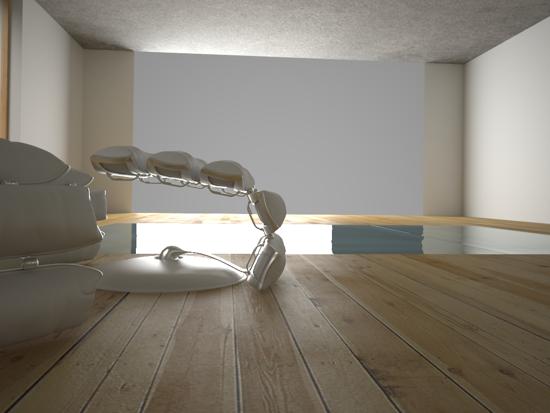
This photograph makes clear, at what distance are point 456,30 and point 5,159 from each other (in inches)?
248

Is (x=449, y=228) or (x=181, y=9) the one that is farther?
(x=181, y=9)

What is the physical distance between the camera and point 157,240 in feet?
9.75

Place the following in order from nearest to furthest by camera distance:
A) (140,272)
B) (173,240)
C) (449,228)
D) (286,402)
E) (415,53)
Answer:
(286,402) → (140,272) → (173,240) → (449,228) → (415,53)

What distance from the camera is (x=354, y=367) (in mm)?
797

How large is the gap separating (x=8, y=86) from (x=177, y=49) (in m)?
2.67

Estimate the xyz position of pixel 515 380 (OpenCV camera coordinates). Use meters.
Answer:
(0.38, 0.30, 0.75)

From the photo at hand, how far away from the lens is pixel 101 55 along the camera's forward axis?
23.5 feet

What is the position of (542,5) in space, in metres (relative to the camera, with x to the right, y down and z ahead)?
(2.98, -2.08, 5.31)

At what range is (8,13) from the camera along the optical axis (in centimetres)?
500

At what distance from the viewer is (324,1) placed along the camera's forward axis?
209 inches

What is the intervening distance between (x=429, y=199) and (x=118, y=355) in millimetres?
7327

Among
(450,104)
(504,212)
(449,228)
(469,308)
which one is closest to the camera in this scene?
(469,308)

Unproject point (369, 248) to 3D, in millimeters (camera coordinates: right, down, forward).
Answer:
(530, 313, 2662)

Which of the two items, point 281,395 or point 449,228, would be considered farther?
point 449,228

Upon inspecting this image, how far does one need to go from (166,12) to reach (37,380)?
5.58 m

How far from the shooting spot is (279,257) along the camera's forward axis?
1.38 metres

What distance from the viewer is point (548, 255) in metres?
2.44

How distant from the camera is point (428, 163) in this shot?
7637mm

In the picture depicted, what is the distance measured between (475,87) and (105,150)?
7092 millimetres

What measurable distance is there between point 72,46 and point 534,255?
6.35m

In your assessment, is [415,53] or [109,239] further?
[415,53]

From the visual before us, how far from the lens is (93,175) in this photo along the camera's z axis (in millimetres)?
7147
